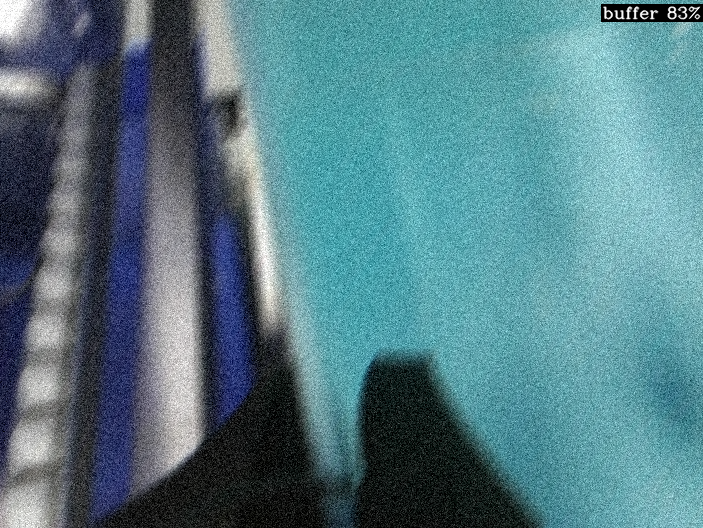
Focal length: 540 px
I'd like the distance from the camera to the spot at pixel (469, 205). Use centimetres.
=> 20 cm
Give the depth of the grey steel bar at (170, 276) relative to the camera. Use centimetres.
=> 33 cm
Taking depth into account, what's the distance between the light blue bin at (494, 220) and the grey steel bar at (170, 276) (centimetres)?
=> 21 cm
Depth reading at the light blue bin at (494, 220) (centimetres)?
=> 20 cm
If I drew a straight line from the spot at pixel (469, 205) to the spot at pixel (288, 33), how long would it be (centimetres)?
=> 12 cm
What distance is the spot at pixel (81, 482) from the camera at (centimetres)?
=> 31 cm
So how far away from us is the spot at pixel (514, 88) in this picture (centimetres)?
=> 21 cm
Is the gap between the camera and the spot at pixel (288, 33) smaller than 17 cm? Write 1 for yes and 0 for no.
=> 0
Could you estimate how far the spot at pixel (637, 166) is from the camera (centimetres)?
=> 21 cm
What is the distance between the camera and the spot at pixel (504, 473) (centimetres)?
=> 21 cm
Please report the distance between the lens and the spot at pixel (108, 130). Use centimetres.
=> 45 cm
